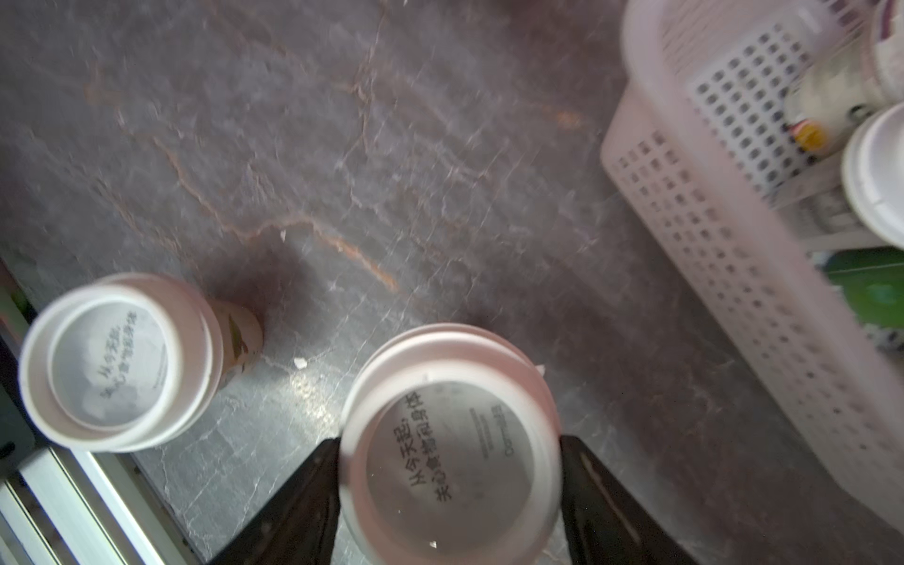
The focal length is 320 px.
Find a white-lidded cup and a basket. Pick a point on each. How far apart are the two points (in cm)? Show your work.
White-lidded cup: pixel (450, 460), depth ≈ 9.5 cm
Basket: pixel (698, 154), depth ≈ 12.0 cm
Offset in the image plane ≈ 13.4 cm
Depth offset = 12.0 - 9.5 = 2.5 cm
Straight-line distance = sqrt(offset in the image plane^2 + depth offset^2) = sqrt(13.4^2 + 2.5^2) = 13.6 cm
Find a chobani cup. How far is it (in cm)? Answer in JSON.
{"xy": [127, 351], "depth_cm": 14.3}
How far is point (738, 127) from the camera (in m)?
0.230
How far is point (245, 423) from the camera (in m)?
0.204
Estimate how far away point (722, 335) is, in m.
0.223
